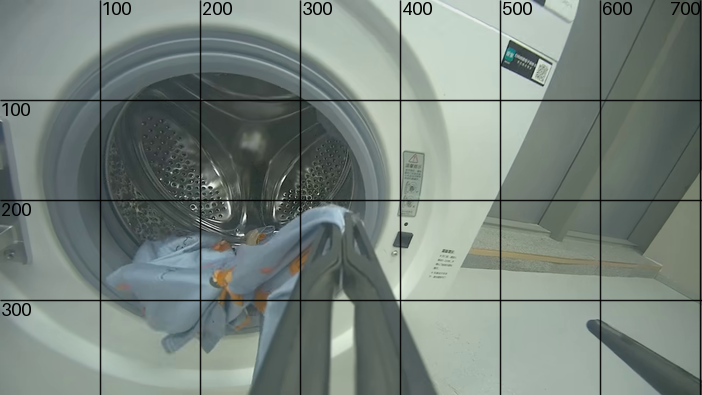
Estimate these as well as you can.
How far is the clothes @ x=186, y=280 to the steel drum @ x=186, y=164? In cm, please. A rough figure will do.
about 42 cm
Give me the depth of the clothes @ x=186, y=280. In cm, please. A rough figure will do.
about 25 cm
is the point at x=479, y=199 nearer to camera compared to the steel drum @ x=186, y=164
yes
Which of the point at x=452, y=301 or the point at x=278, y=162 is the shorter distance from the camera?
the point at x=278, y=162
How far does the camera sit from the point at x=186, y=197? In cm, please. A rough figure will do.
about 62 cm
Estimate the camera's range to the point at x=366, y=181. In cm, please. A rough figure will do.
about 29 cm
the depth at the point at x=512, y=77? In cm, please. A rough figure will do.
about 27 cm
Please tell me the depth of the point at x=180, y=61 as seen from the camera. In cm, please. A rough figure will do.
about 21 cm
